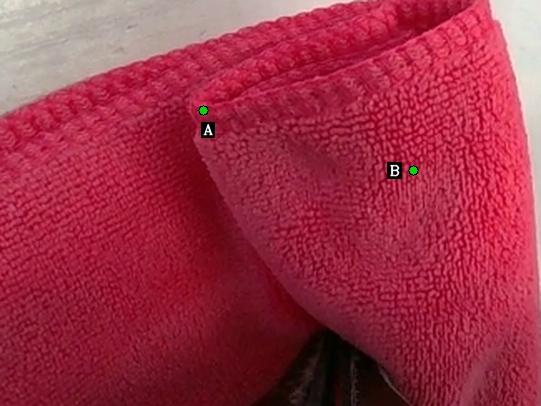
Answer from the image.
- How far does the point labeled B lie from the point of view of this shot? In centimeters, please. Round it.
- Along the camera's viewing axis, the point labeled B is 11 centimeters out.
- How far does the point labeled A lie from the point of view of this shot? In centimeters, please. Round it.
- Looking through the camera, the point labeled A is about 12 centimeters away.
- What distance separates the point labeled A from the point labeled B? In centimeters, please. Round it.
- The vector from the point labeled A to the point labeled B has a length of 4 centimeters.
